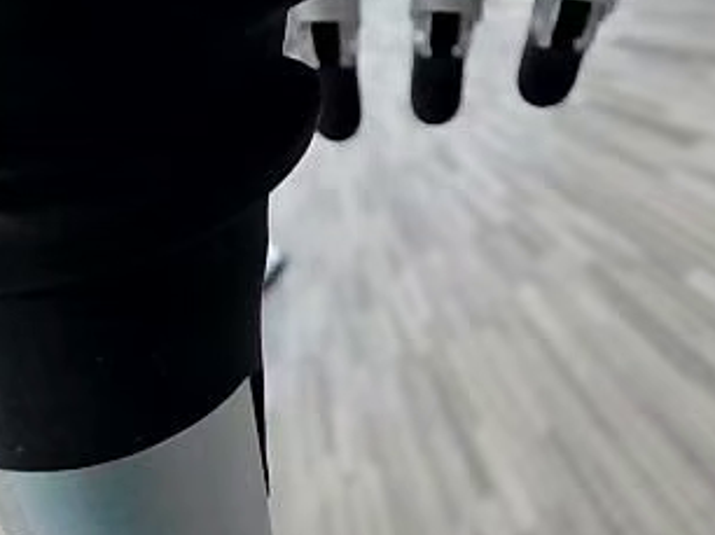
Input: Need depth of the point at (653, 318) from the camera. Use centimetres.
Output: The point at (653, 318) sits about 105.1 cm away.
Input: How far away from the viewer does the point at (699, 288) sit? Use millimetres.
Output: Depth: 999 mm.
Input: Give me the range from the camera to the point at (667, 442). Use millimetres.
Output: 910 mm.
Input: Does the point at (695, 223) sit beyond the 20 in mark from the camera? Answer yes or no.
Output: yes
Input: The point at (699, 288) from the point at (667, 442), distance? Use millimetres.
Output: It's about 236 mm.
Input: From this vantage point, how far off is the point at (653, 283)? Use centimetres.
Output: About 109.1 cm from the camera.
